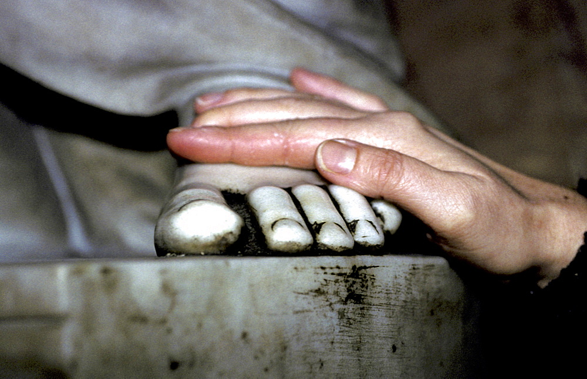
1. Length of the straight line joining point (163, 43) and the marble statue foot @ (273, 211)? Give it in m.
Best guess: 0.140 m.
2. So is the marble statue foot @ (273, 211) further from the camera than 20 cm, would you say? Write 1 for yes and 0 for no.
1
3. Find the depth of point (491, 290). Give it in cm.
About 32.3 cm from the camera.
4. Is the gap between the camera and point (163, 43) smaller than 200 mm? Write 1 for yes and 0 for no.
0
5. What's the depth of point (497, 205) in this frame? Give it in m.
Roughly 0.300 m from the viewpoint.
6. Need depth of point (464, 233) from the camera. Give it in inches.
About 11.3 in.
